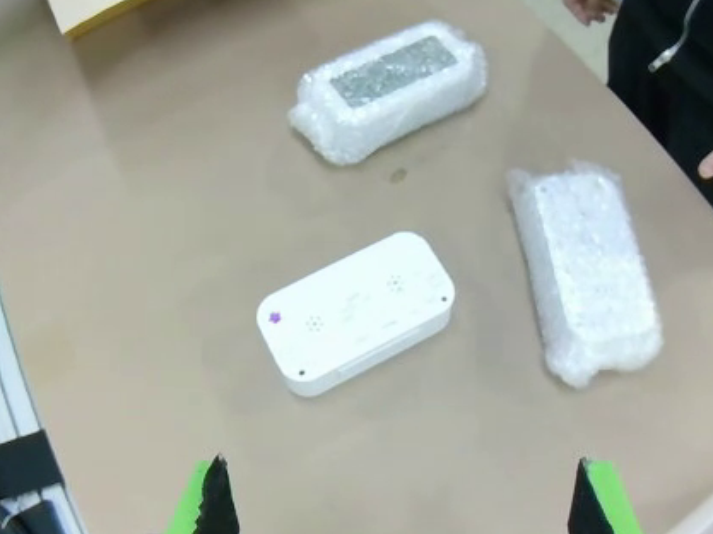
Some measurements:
- What distance separates the spot at pixel <392, 510> from the camera?
- 416 millimetres
- Distance, the bare white unwrapped clock at pixel <358, 310> to the spot at pixel <127, 163>?
- 275 millimetres
- Camera distance of the bare white unwrapped clock at pixel <358, 310>?
- 429 millimetres
- Tell me if the spot at pixel <347, 141> is beyond 1000 millimetres from the camera. True or false?
- false
